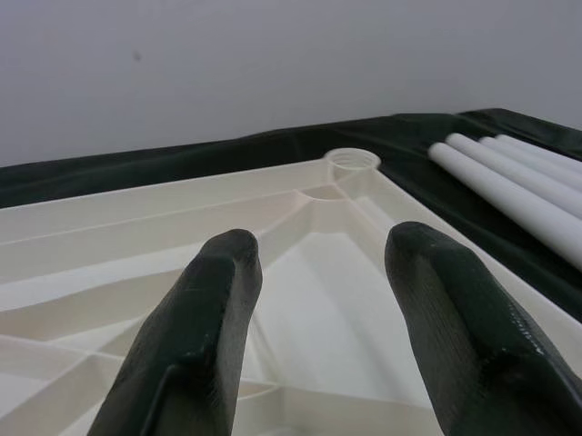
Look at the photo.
[request] Along the viewing direction, how far away is the spot at <279, 180>?
(1) 70.3 cm
(2) 48.6 cm
(3) 33.6 cm
[reply] 3
[request] need distance the spot at <466, 256> to the spot at <521, 153>
(1) 44.0 cm
(2) 199.6 cm
(3) 93.8 cm
(4) 20.7 cm
[reply] 1
[request] From the camera, how far is the spot at <521, 153>?
(1) 43.7 cm
(2) 20.4 cm
[reply] 1
[request] In three-dimensional space, how far apart are the spot at <279, 180> and the spot at <197, 257>?
(1) 15.5 cm
(2) 26.0 cm
[reply] 2
[request] distance camera the spot at <466, 256>
(1) 15.9 cm
(2) 7.3 cm
[reply] 2
